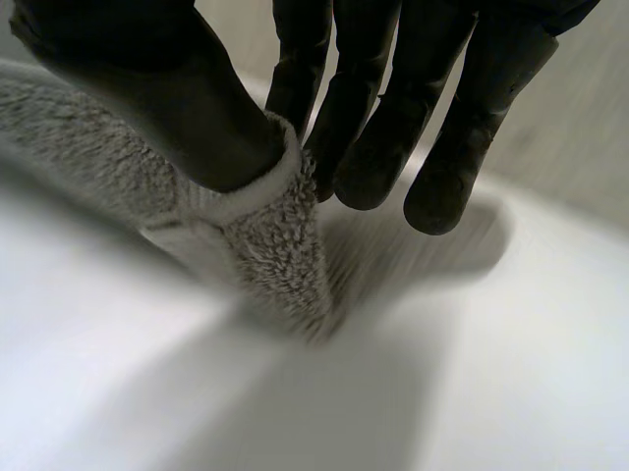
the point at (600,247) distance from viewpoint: 0.450 metres.
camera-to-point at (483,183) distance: 0.574 metres.
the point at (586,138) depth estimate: 0.515 metres.
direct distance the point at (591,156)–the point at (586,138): 0.025 metres.
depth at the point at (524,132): 0.550 metres.
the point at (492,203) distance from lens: 0.484 metres.
